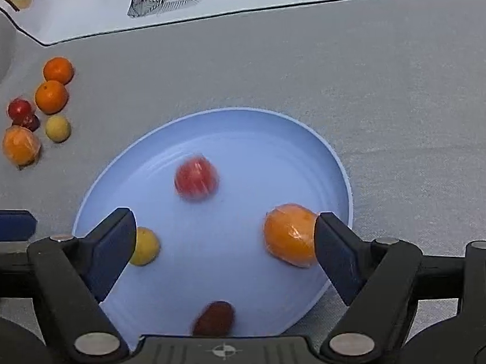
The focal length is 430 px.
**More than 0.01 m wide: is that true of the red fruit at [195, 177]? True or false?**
true

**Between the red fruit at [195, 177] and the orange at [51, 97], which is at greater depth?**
the orange

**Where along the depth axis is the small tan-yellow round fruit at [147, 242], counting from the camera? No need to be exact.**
0.28 m

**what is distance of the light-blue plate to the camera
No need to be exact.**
0.32 m

